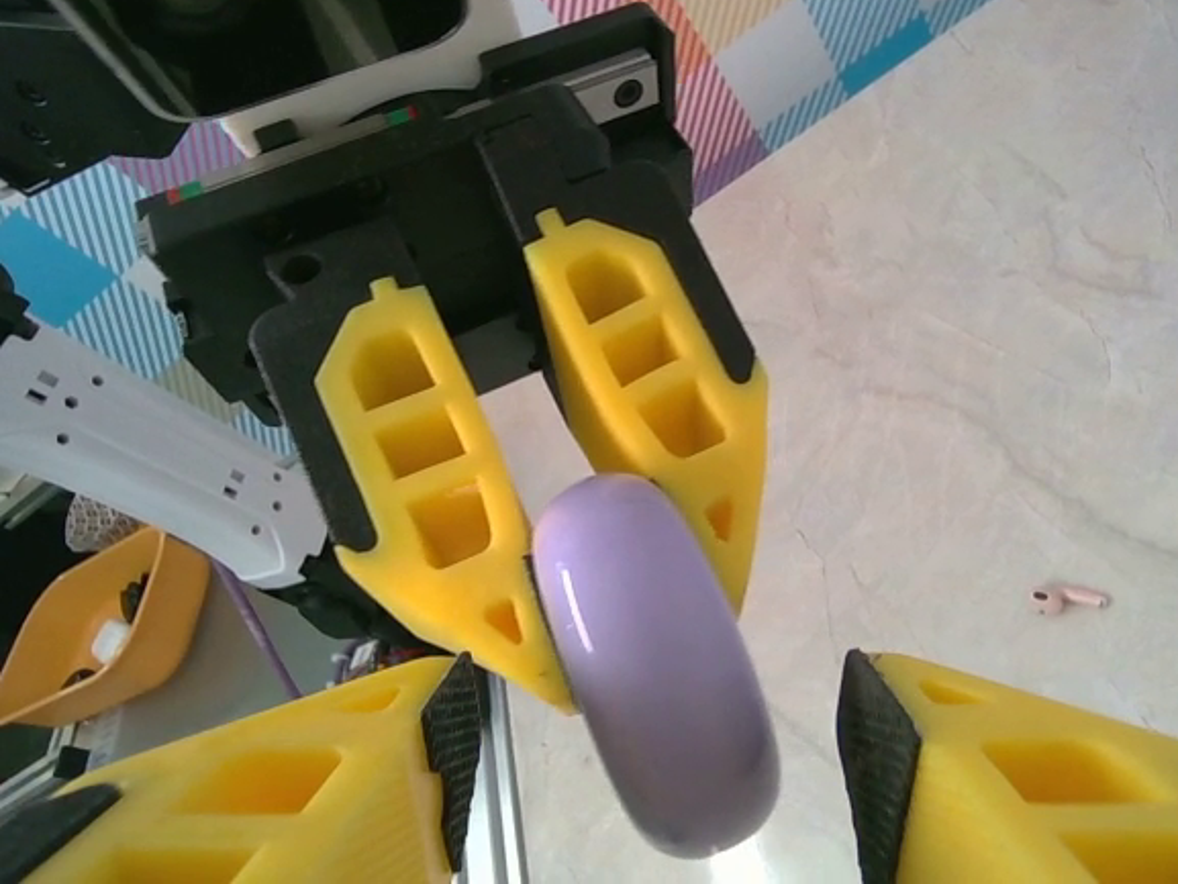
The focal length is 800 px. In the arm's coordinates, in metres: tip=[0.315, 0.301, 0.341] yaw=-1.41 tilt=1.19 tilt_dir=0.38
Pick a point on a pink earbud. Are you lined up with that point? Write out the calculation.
Pink earbud: at (1050, 599)
Where the gripper would land if lowered straight down: (656, 699)
Offset right in the picture ≈ 0.035 m
Offset up in the picture ≈ 0.128 m
Picture right, in the arm's axes = (cos(yaw), sin(yaw)) = (cos(-1.41), sin(-1.41)) = (0.160, -0.987)
Picture up, in the arm's axes = (-sin(yaw), cos(yaw)) = (0.987, 0.160)
Move = offset right · picture right + offset up · picture up = 0.035 · (0.160, -0.987) + 0.128 · (0.987, 0.160) = (0.132, -0.014) m
Target = tip + move = (0.315, 0.301) + (0.132, -0.014) = (0.447, 0.287) m
Length of the move = √(0.132² + (-0.014)²) = 0.133 m
Lined up (within 0.02 m)? 0.133 ≥ 0.02, so no
